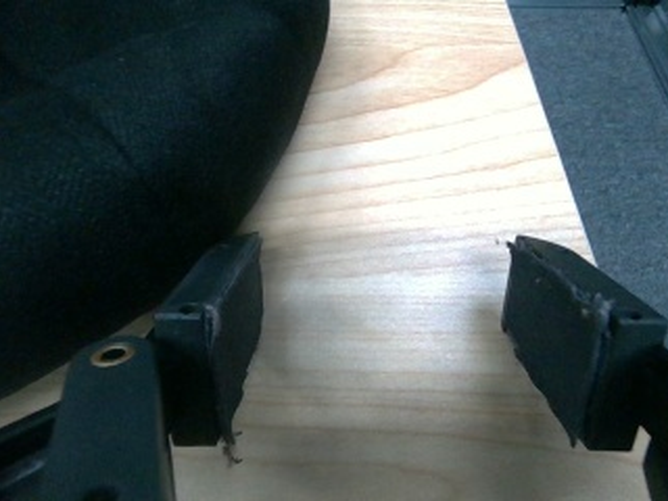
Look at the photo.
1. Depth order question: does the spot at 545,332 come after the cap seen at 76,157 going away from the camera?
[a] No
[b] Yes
a
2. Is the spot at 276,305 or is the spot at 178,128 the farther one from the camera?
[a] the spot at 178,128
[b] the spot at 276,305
b
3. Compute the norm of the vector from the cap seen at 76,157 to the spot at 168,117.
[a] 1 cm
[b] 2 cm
b
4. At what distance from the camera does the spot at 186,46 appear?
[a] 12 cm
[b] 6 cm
a
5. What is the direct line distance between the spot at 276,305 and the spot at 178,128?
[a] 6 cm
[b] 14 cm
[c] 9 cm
a
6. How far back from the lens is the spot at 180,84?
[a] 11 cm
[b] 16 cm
a
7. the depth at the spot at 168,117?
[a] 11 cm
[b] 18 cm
a
